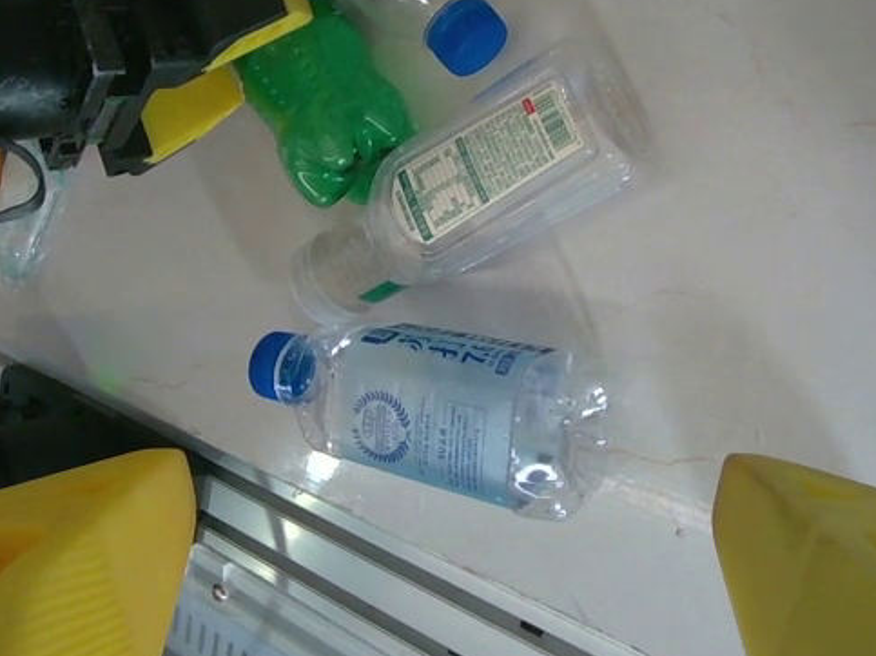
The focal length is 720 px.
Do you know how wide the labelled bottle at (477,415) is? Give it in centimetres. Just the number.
5.7

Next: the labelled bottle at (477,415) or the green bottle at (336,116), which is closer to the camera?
labelled bottle

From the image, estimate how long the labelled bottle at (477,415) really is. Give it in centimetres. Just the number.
15.9

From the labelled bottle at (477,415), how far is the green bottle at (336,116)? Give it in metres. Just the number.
0.134

